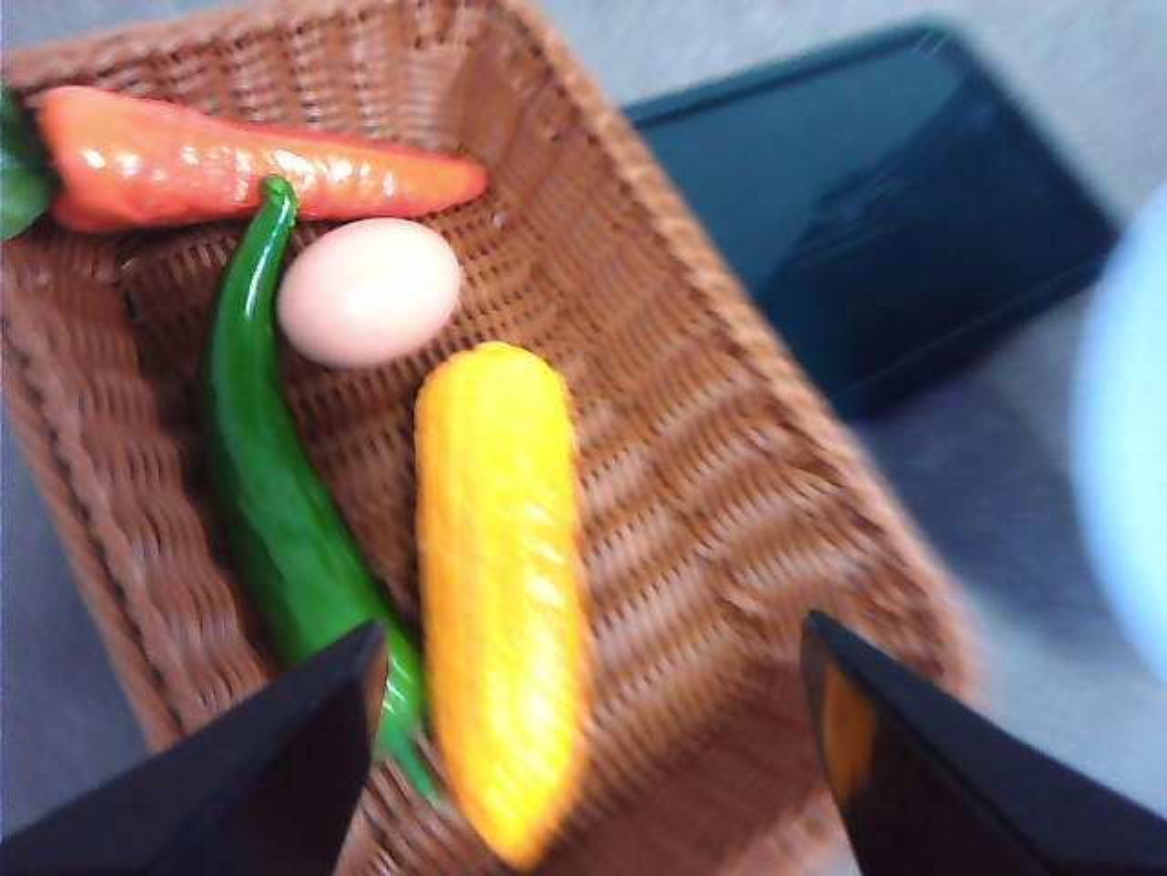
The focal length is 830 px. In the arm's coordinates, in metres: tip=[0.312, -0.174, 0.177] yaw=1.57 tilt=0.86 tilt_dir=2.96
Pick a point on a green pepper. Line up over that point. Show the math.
Green pepper: at (265, 477)
Spot straight below the gripper: (521, 739)
Gap right in the image ~ -0.074 m
Gap up in the image ~ 0.068 m
Image right, in the arm's axes = (cos(yaw), sin(yaw)) = (cos(1.57), sin(1.57)) = (0.001, 1.000)
Image up, in the arm's axes = (-sin(yaw), cos(yaw)) = (-1.000, 0.001)
Move = gap right * image right + gap up * image up = -0.074 * (0.001, 1.000) + 0.068 * (-1.000, 0.001) = (-0.068, -0.074) m
Target = tip + move = (0.312, -0.174) + (-0.068, -0.074) = (0.244, -0.248) m
Length of the move = sqrt((-0.068)**2 + (-0.074)**2) = 0.100 m
Lined up already (within 0.02 m)? 0.100 >= 0.02, so no
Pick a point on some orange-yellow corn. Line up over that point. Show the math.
Orange-yellow corn: at (500, 583)
Spot straight below the gripper: (521, 739)
Gap right in the image ~ -0.008 m
Gap up in the image ~ 0.039 m
Image right, in the arm's axes = (cos(yaw), sin(yaw)) = (cos(1.57), sin(1.57)) = (0.001, 1.000)
Image up, in the arm's axes = (-sin(yaw), cos(yaw)) = (-1.000, 0.001)
Move = gap right * image right + gap up * image up = -0.008 * (0.001, 1.000) + 0.039 * (-1.000, 0.001) = (-0.039, -0.008) m
Target = tip + move = (0.312, -0.174) + (-0.039, -0.008) = (0.273, -0.182) m
Length of the move = sqrt((-0.039)**2 + (-0.008)**2) = 0.040 m
Lined up already (within 0.02 m)? 0.040 >= 0.02, so no
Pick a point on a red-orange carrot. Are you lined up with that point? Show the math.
Red-orange carrot: at (236, 163)
Spot straight below the gripper: (521, 739)
Gap right in the image ~ -0.094 m
Gap up in the image ~ 0.159 m
Image right, in the arm's axes = (cos(yaw), sin(yaw)) = (cos(1.57), sin(1.57)) = (0.001, 1.000)
Image up, in the arm's axes = (-sin(yaw), cos(yaw)) = (-1.000, 0.001)
Move = gap right * image right + gap up * image up = -0.094 * (0.001, 1.000) + 0.159 * (-1.000, 0.001) = (-0.159, -0.094) m
Target = tip + move = (0.312, -0.174) + (-0.159, -0.094) = (0.153, -0.268) m
Length of the move = sqrt((-0.159)**2 + (-0.094)**2) = 0.185 m
Lined up (within 0.02 m)? 0.185 >= 0.02, so no
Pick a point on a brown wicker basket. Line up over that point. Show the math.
Brown wicker basket: at (728, 477)
Spot straight below the gripper: (521, 739)
Gap right in the image ~ 0.067 m
Gap up in the image ~ 0.085 m
Image right, in the arm's axes = (cos(yaw), sin(yaw)) = (cos(1.57), sin(1.57)) = (0.001, 1.000)
Image up, in the arm's axes = (-sin(yaw), cos(yaw)) = (-1.000, 0.001)
Move = gap right * image right + gap up * image up = 0.067 * (0.001, 1.000) + 0.085 * (-1.000, 0.001) = (-0.085, 0.067) m
Target = tip + move = (0.312, -0.174) + (-0.085, 0.067) = (0.227, -0.107) m
Length of the move = sqrt((-0.085)**2 + 0.067**2) = 0.108 m
Lined up already (within 0.02 m)? 0.108 >= 0.02, so no
